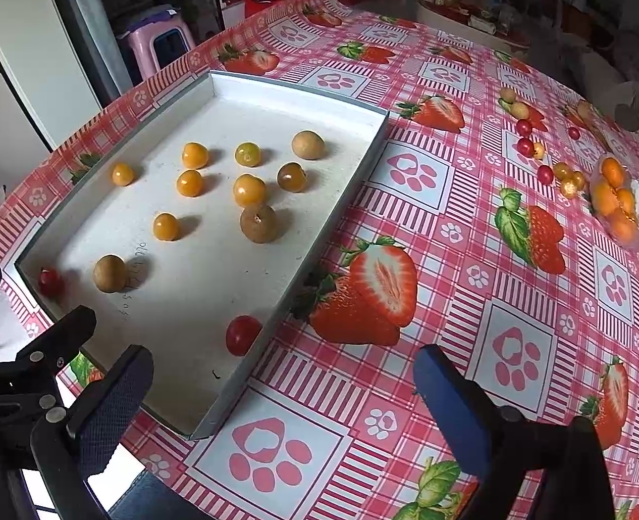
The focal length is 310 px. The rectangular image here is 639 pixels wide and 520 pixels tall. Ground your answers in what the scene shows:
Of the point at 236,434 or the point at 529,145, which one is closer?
the point at 236,434

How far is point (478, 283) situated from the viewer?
0.686ft

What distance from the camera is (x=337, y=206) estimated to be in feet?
0.65

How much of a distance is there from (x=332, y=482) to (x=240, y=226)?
6.84 inches

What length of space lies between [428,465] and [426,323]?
0.09 m

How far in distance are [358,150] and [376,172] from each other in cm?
2.8

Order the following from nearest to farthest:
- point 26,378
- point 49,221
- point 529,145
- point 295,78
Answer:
point 26,378 → point 49,221 → point 529,145 → point 295,78

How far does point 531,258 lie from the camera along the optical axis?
8.70 inches

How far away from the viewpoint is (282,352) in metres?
0.18

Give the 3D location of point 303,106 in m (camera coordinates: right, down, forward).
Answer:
(-0.013, -0.154, 0.286)

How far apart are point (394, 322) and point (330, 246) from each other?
69 mm

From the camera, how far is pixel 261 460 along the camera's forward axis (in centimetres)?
14.8

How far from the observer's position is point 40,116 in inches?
28.63

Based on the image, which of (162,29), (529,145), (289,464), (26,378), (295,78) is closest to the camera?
(26,378)

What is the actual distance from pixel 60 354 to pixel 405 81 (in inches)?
17.47

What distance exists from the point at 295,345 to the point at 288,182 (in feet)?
0.39

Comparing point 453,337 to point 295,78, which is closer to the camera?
point 453,337

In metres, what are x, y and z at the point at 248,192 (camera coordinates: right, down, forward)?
(-0.050, -0.049, 0.214)

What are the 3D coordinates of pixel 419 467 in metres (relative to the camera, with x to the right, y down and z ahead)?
(0.063, 0.121, 0.148)

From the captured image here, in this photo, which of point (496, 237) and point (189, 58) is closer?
point (496, 237)

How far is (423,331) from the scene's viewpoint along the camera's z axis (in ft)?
0.63

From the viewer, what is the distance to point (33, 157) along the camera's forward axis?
823mm

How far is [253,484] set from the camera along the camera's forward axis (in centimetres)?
13.9
